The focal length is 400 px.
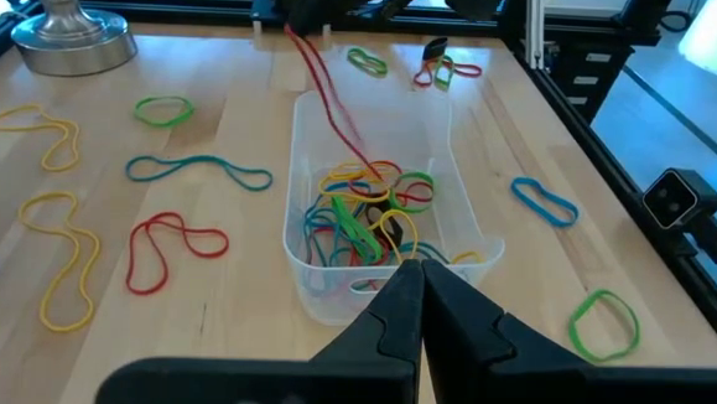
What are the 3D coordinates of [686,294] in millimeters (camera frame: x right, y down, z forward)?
(278, 78, 326)

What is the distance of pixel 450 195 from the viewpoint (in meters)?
0.376

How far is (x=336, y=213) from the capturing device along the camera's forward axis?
35.0cm

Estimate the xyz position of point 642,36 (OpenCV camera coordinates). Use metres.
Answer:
(0.500, -0.292, 0.689)

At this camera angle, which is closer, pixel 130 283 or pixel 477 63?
pixel 130 283

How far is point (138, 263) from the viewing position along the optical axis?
316 mm

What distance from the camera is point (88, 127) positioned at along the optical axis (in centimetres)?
43.3

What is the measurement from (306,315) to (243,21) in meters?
0.518

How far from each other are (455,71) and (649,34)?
404 millimetres

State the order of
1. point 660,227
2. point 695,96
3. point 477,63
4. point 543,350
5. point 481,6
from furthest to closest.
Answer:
point 695,96 > point 477,63 > point 660,227 > point 481,6 > point 543,350

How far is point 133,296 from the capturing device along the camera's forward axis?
0.295 meters

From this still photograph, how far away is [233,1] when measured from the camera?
0.658 meters

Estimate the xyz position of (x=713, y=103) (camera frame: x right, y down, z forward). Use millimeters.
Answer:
(2018, -559, 2198)

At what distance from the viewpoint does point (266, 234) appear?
344 millimetres

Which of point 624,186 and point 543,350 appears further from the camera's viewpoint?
point 624,186

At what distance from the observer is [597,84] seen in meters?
0.735

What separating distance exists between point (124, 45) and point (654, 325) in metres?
0.655

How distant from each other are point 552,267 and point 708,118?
8.176 ft

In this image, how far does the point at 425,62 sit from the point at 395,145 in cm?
21.3

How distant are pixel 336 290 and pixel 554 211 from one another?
253 millimetres

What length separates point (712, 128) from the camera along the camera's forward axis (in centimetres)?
200.9

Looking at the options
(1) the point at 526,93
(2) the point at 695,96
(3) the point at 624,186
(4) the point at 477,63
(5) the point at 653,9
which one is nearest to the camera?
(3) the point at 624,186
